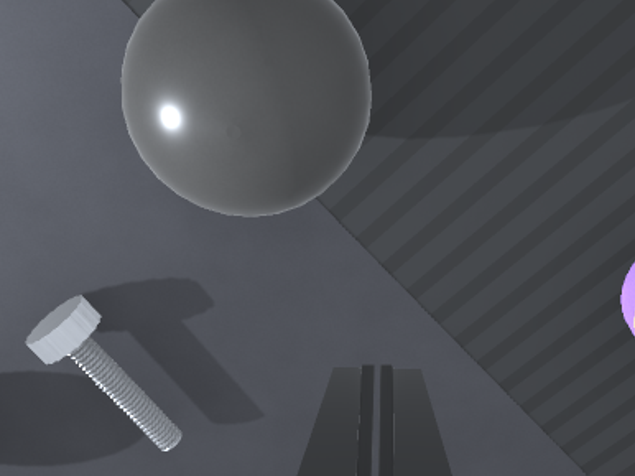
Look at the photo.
What is the distance between the camera and the ball at [245, 89] (cm)? Roughly is fine.
19 cm or so.
The spot at pixel [152, 33] and the bolt at [76, 341]: which of them is farther from the lens?
The farther one is the bolt at [76, 341].
How far off is the spot at pixel [477, 247] from the ball at [245, 89] (cm)? Roughly is fine.
Looks like 12 cm.
What's the depth of the spot at pixel [589, 429] in this frame (cm)? Roughly is fine.
Estimated at 31 cm.
depth from camera for the spot at pixel [377, 71]
(in cm) Roughly is fine.
That's 25 cm.
